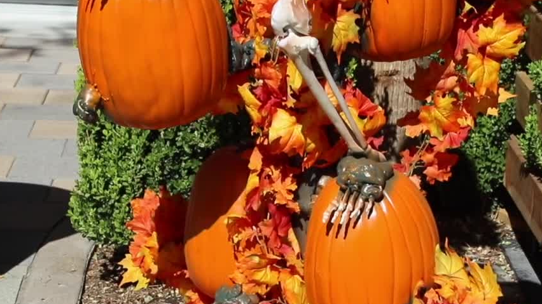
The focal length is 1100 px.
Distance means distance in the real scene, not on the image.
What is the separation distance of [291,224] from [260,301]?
29 centimetres

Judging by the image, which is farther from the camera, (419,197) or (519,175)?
(519,175)

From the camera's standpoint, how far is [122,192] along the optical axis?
17.8 feet

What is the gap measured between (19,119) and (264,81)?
194 inches

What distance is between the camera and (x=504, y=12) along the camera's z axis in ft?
10.6

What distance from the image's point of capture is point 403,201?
3.04 meters

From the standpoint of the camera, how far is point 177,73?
3068 mm

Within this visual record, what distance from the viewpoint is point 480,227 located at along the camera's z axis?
6.08 metres

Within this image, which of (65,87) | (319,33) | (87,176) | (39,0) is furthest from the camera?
(39,0)

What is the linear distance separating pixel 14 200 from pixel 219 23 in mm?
3459

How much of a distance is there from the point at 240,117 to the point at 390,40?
7.53ft

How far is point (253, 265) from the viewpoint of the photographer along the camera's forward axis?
3380mm

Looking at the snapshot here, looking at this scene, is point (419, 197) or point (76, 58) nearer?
point (419, 197)

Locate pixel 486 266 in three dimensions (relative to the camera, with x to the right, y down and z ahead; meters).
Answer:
(0.64, 0.34, 3.25)

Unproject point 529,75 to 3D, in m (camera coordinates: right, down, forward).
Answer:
(1.31, -0.39, 5.56)

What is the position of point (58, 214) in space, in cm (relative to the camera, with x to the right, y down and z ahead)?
(-118, 35, 616)

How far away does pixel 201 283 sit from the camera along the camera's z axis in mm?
3708

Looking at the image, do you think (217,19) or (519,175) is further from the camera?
(519,175)

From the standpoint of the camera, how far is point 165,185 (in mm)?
5464

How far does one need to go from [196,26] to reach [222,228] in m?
0.78

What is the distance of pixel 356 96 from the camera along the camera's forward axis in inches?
125

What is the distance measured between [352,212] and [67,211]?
3.01 meters

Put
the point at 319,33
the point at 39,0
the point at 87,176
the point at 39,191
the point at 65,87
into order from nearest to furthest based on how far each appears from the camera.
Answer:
the point at 319,33, the point at 87,176, the point at 39,191, the point at 65,87, the point at 39,0
